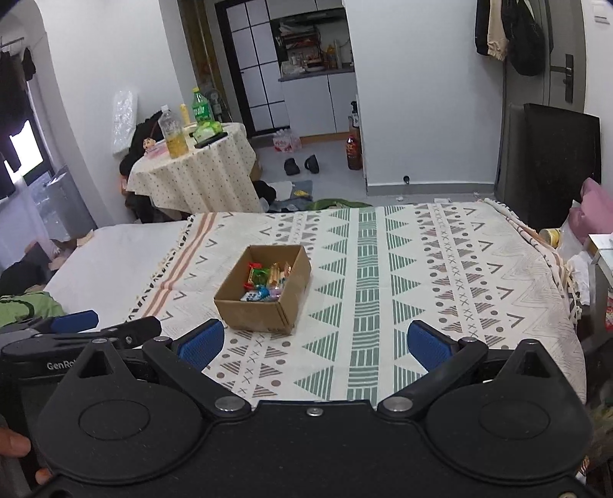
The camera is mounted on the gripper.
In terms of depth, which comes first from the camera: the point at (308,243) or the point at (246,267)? the point at (246,267)
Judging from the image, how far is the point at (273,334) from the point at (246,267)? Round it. 8 in
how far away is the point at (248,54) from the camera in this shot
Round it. 110 in
